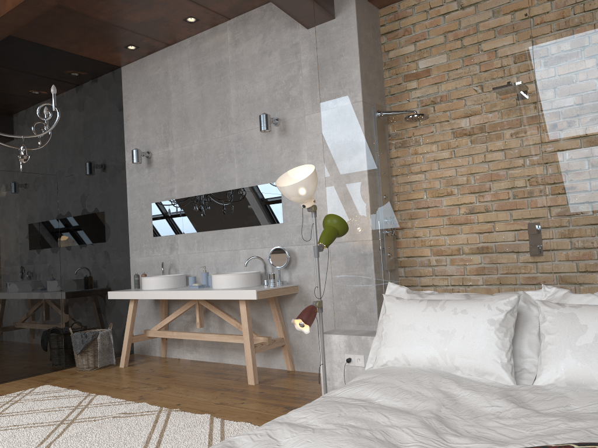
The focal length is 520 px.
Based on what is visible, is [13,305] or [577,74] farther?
[13,305]

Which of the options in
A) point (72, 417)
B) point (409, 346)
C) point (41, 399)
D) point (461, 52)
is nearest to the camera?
point (409, 346)

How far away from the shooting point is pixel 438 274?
3146 millimetres

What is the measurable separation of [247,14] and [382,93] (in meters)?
2.20

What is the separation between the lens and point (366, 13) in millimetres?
3458

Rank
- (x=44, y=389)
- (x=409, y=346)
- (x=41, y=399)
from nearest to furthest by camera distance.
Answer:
(x=409, y=346)
(x=41, y=399)
(x=44, y=389)

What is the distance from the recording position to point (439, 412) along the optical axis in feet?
6.62

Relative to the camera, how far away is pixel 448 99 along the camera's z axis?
3.12m

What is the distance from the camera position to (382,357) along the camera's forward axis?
266 centimetres

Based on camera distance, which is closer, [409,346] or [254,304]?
[409,346]

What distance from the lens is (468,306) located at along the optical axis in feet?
8.27

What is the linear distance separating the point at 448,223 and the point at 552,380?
3.79ft

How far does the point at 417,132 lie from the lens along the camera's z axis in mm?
3236

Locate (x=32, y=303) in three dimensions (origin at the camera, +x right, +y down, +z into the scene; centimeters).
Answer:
(-261, 78, 508)

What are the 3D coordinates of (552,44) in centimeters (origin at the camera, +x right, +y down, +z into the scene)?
(136, -97, 278)

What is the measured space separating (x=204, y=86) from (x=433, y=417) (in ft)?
13.9

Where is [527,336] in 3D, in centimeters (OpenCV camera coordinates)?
(111, 55, 251)

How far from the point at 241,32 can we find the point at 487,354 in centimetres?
386

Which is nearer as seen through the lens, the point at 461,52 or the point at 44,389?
the point at 461,52

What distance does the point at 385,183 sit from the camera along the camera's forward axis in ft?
11.0

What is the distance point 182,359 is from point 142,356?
628mm

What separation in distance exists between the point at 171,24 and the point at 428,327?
13.2 ft

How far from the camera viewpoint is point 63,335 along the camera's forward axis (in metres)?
5.30
